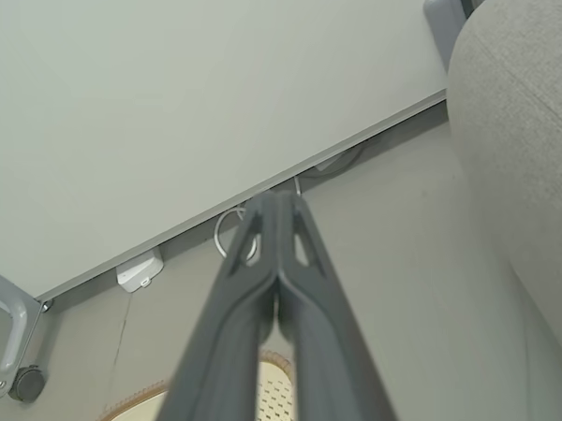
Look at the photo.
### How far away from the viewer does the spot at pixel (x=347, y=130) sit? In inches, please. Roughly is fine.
Approx. 31 inches.

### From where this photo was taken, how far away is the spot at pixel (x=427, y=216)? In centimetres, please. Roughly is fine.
Approx. 71 centimetres.

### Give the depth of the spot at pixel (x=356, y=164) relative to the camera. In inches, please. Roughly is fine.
Approx. 34 inches.

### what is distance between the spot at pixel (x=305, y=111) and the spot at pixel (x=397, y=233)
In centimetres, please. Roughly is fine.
Approx. 25 centimetres.

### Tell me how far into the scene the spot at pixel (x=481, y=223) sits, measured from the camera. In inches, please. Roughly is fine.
Approx. 26 inches.

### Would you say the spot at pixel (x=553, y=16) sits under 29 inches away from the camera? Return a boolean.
True

